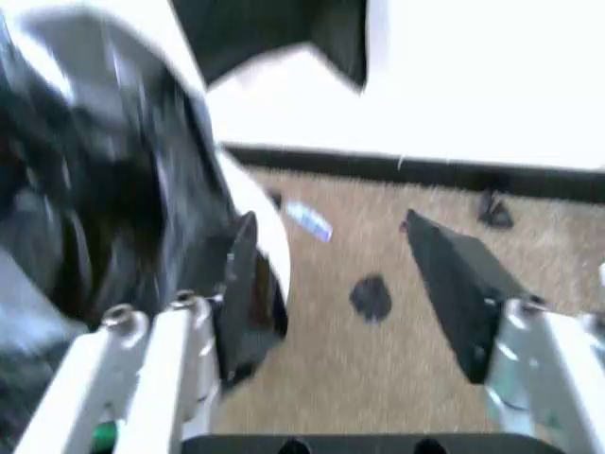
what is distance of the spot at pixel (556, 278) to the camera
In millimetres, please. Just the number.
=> 455
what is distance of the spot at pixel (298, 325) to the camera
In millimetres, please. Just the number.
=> 512
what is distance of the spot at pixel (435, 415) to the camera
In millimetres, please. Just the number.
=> 409
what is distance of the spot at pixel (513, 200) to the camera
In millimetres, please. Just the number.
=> 526
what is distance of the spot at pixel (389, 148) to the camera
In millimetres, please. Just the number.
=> 556
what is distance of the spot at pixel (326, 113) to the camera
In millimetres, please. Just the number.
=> 551
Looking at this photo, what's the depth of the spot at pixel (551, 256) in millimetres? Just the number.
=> 471
